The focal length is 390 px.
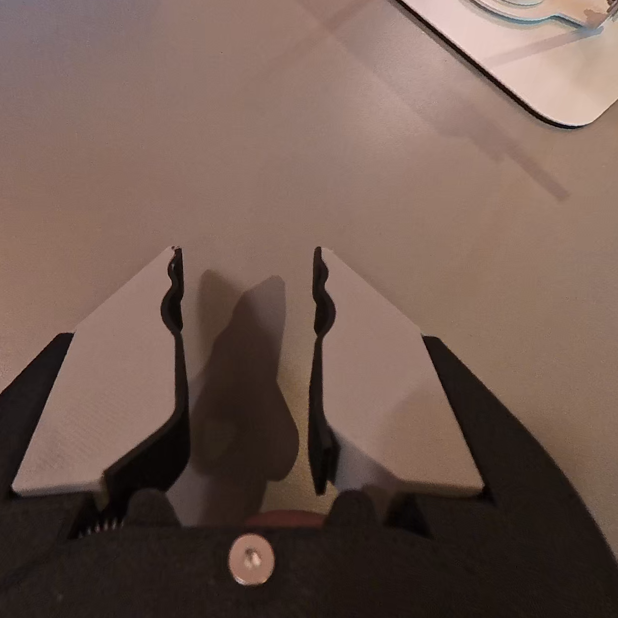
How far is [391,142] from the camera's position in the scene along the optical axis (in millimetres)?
222

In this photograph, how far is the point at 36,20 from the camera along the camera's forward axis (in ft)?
0.598

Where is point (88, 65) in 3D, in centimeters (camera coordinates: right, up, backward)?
(-11.5, 12.7, -18.2)

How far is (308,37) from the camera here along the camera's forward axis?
0.233 meters

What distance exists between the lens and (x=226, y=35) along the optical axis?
0.706ft

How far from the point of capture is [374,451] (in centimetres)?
7.1

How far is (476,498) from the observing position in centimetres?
6.8

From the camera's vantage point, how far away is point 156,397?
74mm

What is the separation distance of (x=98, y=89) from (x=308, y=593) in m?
0.222

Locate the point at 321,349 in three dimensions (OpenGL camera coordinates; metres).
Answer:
(0.002, -0.009, -0.092)

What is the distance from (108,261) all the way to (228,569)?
13.9 cm

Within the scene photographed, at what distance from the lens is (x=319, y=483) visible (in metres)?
0.148

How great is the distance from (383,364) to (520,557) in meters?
0.038

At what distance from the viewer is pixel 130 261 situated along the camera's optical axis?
0.157 meters

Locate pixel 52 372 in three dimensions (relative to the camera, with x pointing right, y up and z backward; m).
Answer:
(-0.053, -0.013, -0.075)
